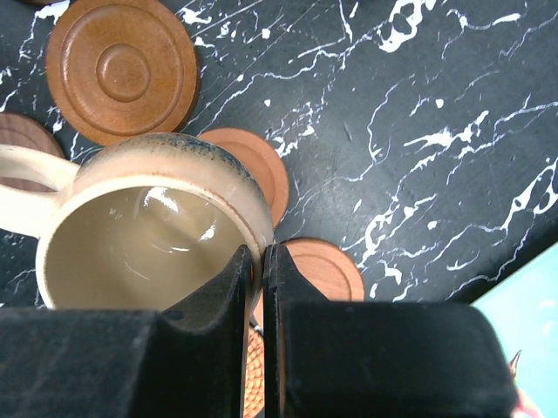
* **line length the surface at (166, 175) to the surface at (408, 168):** 19.2 cm
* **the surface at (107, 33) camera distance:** 24.0 cm
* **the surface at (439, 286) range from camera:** 26.8 cm
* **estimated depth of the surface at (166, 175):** 12.3 cm
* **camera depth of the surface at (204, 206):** 19.2 cm
